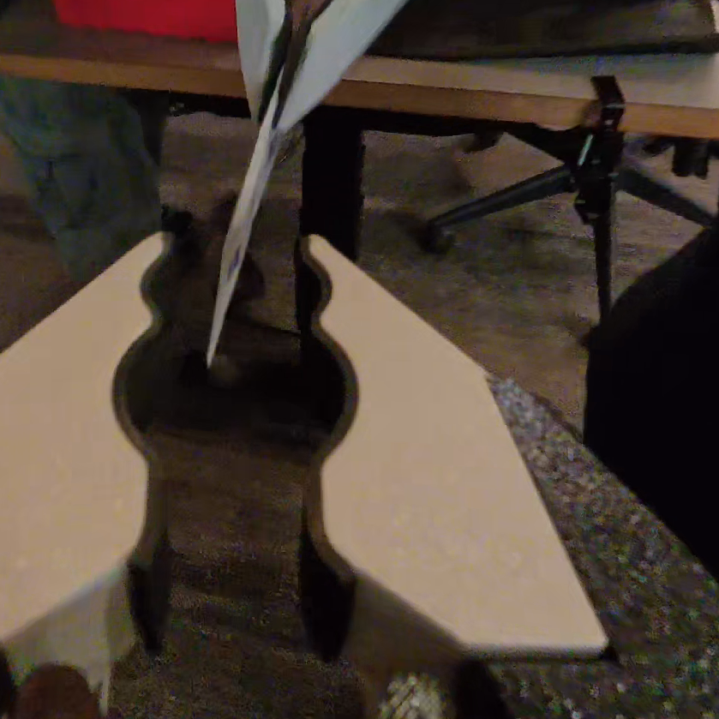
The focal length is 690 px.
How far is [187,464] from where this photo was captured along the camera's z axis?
126.2 cm

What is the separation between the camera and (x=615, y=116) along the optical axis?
66.1cm

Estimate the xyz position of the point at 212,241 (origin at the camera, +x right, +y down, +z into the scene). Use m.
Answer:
(-0.348, -0.277, 1.558)

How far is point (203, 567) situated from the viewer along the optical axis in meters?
1.167

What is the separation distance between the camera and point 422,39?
694mm

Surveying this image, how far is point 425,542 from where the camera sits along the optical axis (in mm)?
77

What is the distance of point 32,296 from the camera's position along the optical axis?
144.1 cm

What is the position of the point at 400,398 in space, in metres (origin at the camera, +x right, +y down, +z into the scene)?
(0.005, 0.005, 0.096)

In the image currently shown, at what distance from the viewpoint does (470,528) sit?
0.260 feet

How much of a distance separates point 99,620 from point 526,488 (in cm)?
4.9

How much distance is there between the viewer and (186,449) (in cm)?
127.7

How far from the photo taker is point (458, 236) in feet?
5.265

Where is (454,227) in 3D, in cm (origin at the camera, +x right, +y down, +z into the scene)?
(20.1, -30.5, 161.8)
